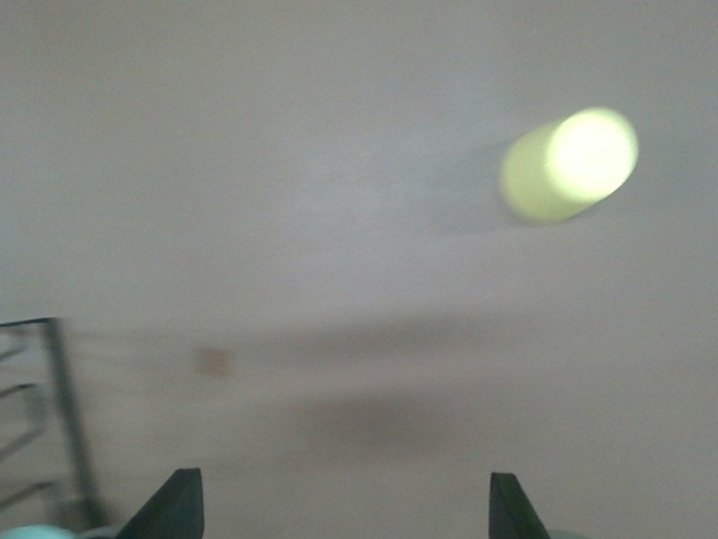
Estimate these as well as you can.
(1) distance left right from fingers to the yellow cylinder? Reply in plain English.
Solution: Measured left/right from the fingertips, the yellow cylinder sits 5.1 in to the right.
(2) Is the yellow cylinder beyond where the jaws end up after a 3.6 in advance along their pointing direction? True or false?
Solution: true
